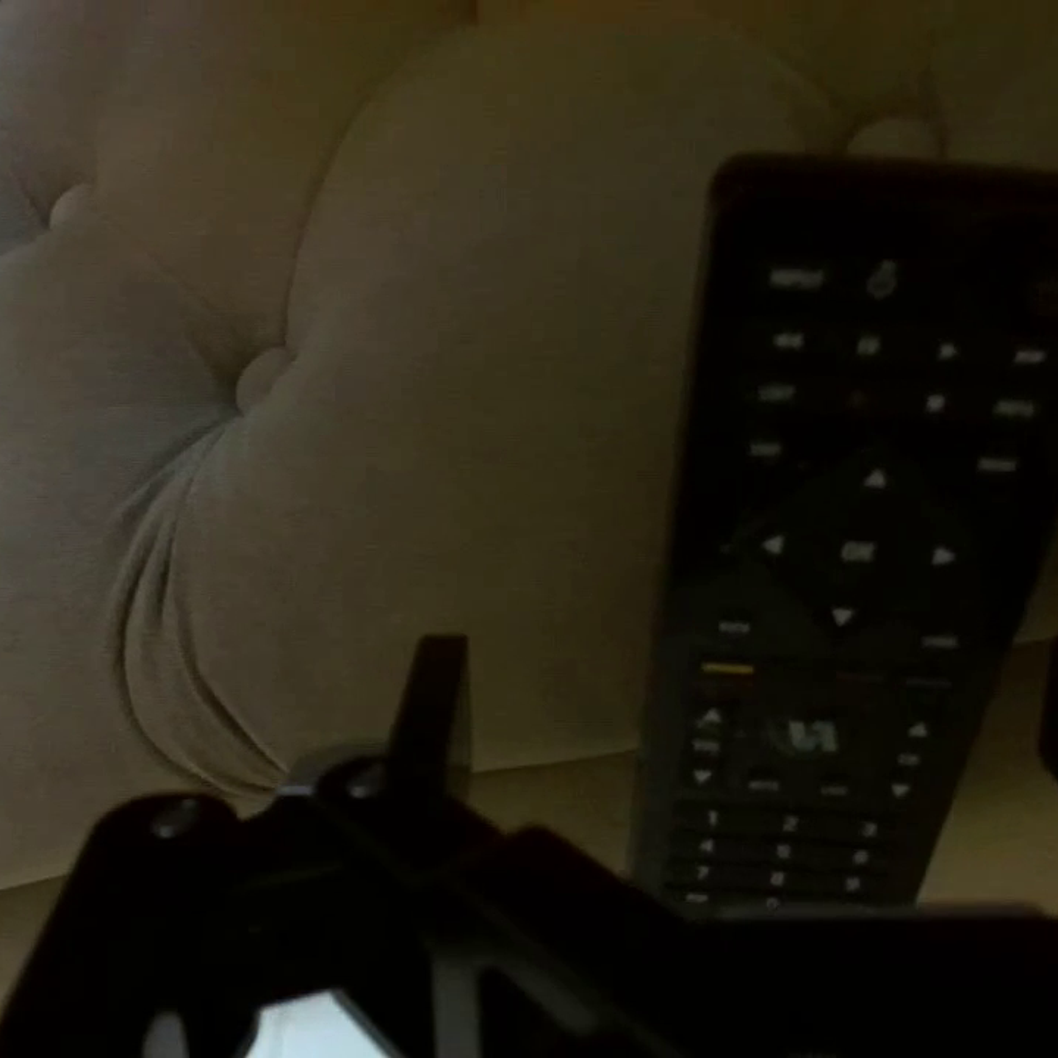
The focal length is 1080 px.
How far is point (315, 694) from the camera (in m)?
0.226
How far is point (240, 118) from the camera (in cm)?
31.3
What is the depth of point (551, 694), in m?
0.223
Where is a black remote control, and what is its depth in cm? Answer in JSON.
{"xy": [923, 288], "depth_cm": 14.1}
